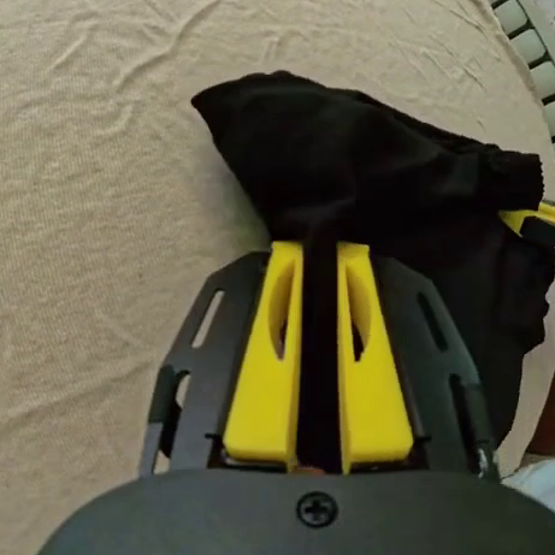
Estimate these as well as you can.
**Quick one: depth of the surface at (62, 466)?**
147 mm

**I want to know how far the surface at (229, 33) is from the camera.**
228 mm

**Compute the depth of the surface at (142, 397) in camera coordinates.**
174 mm

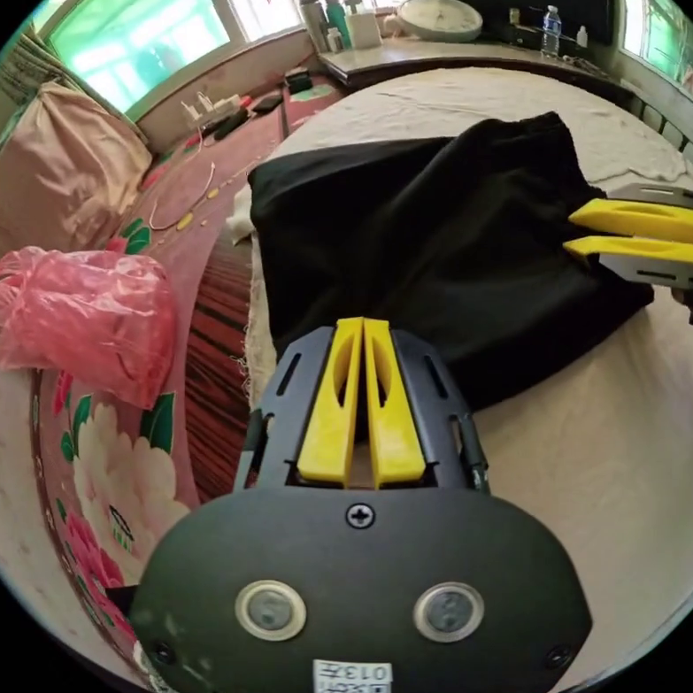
**Quick one: depth of the surface at (160, 293)?**
398 mm

**I want to know how far the surface at (315, 134) is from the camera.**
363 mm

**Compute the depth of the surface at (178, 452) in camera coordinates.**
360 mm

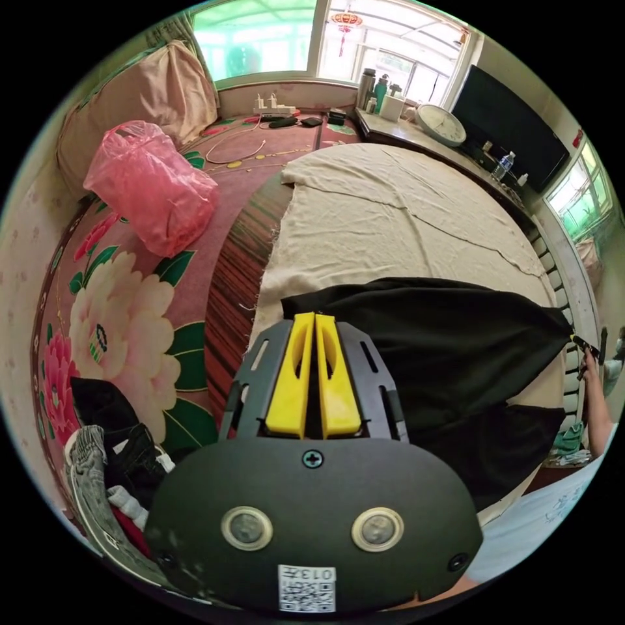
**Quick one: depth of the surface at (334, 209)?**
361 mm

**I want to know how far the surface at (323, 271) is from the camera.**
308 mm

**Compute the depth of the surface at (418, 208) in camera coordinates.**
403 mm

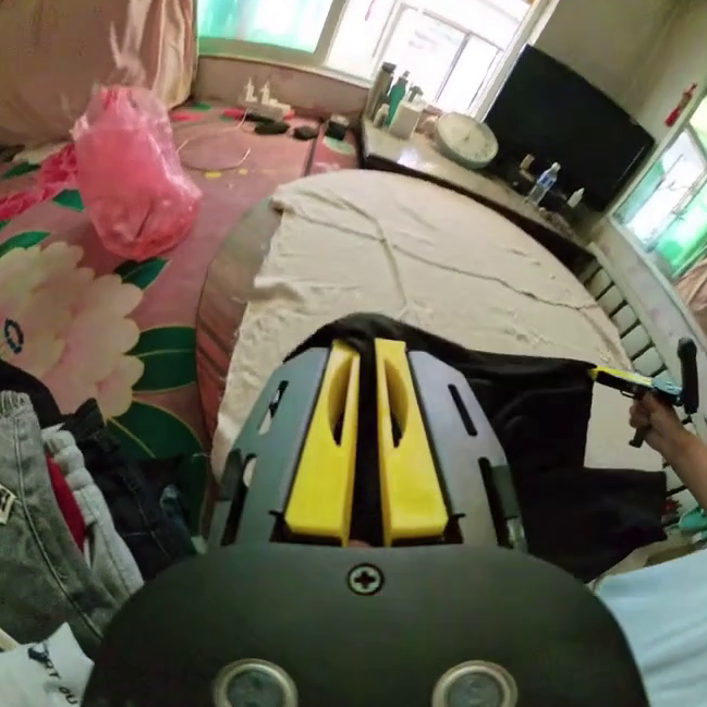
**Quick one: depth of the surface at (419, 77)?**
1437 mm

**I want to know how far the surface at (240, 372) is from the camera.**
467 mm

**Compute the depth of the surface at (216, 110) in camera coordinates.**
1303 mm

